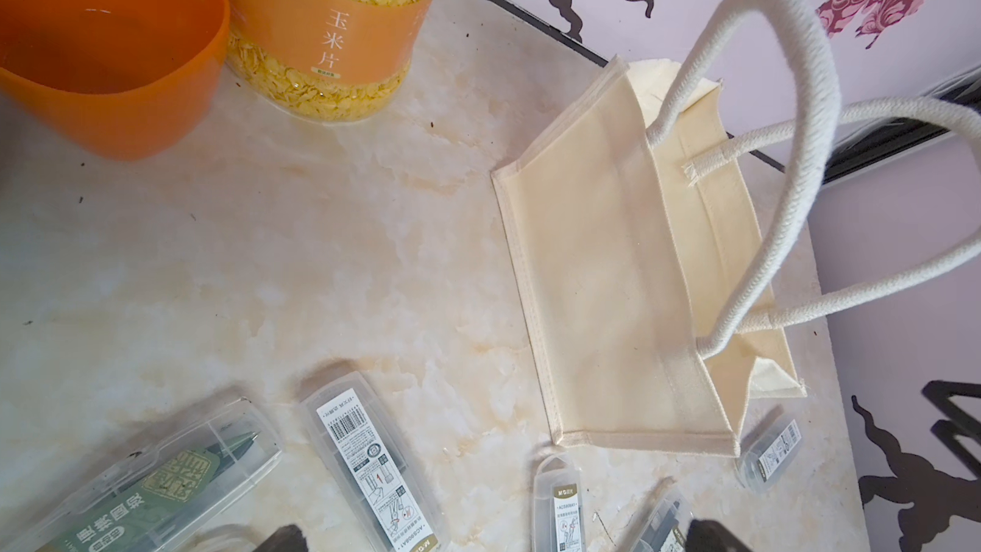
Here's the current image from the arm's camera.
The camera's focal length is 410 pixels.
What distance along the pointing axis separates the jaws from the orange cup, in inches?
8.8
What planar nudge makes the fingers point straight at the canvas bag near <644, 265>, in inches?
right by 3.7; up by 0.1
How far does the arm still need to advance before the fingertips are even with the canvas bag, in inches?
7.0
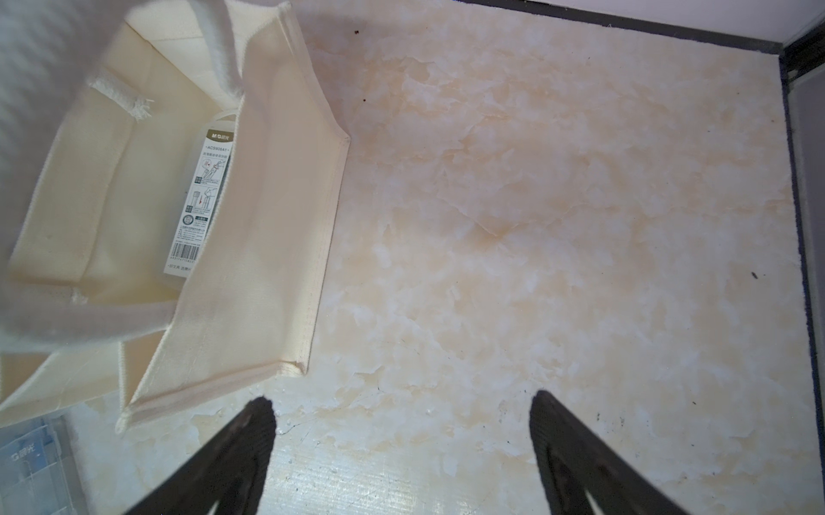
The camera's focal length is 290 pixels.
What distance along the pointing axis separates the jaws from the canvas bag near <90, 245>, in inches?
3.9
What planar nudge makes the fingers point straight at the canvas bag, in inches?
left by 7.8; up by 0.4
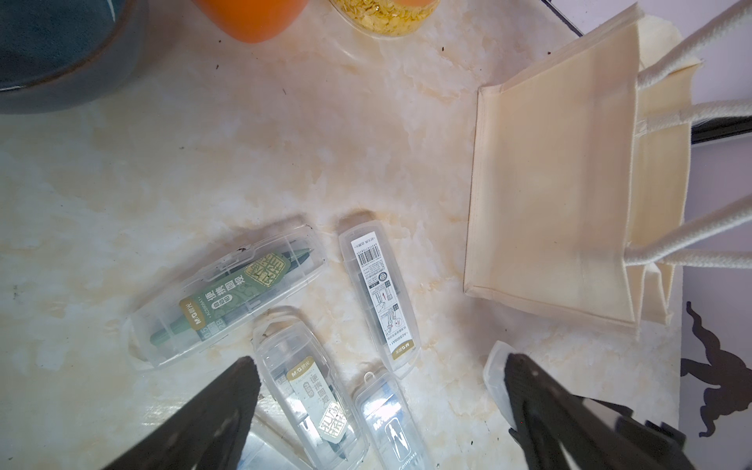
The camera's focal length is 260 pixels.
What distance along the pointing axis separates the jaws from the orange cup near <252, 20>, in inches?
6.5
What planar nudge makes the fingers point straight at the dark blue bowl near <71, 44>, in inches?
left by 7.7; up by 4.3
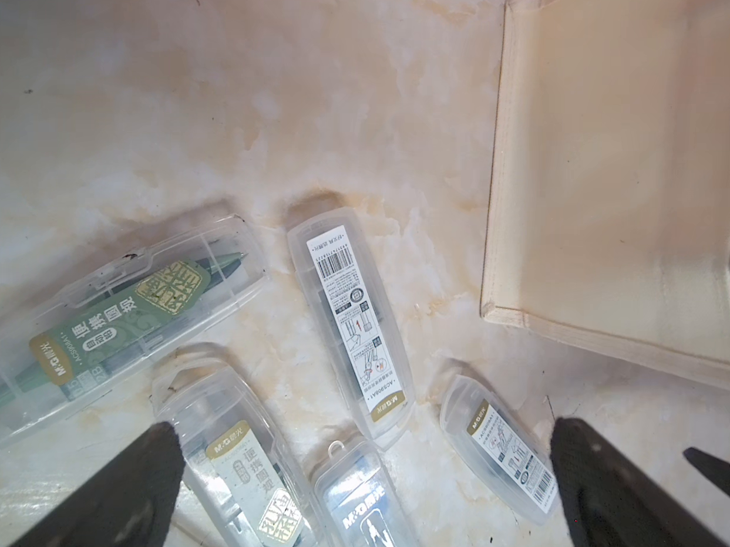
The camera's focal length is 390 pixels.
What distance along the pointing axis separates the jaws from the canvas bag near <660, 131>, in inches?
6.2
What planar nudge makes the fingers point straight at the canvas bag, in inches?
right by 6.6; up by 1.3
